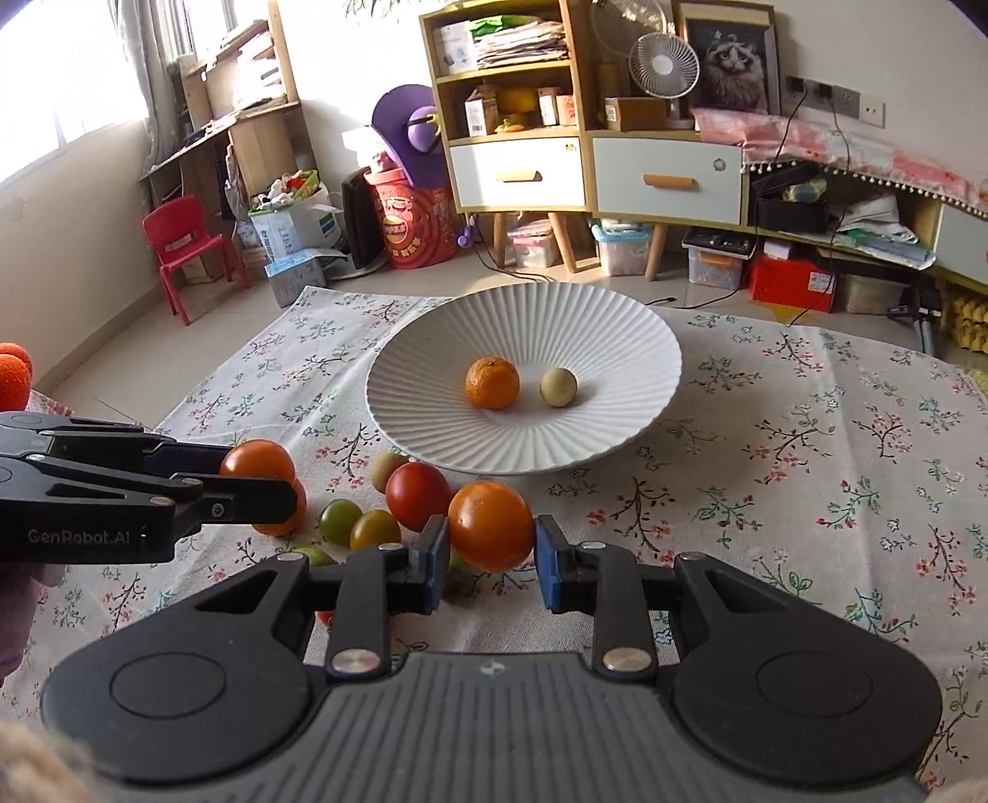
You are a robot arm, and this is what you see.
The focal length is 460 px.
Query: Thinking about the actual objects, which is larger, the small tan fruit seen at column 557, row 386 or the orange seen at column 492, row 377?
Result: orange
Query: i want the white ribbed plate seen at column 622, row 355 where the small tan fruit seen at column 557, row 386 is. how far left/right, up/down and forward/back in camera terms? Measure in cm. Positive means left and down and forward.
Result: (4.8, 2.3, -1.2)
